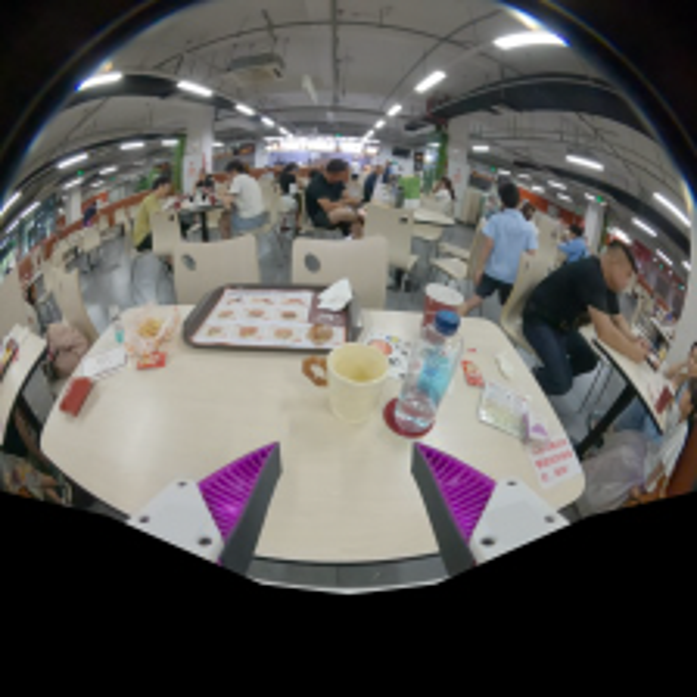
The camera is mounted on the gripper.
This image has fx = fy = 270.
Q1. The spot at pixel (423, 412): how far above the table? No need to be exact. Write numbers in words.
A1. Seven centimetres.

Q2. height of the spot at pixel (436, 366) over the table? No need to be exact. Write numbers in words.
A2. Sixteen centimetres.

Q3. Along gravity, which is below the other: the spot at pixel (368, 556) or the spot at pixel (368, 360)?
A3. The spot at pixel (368, 556).

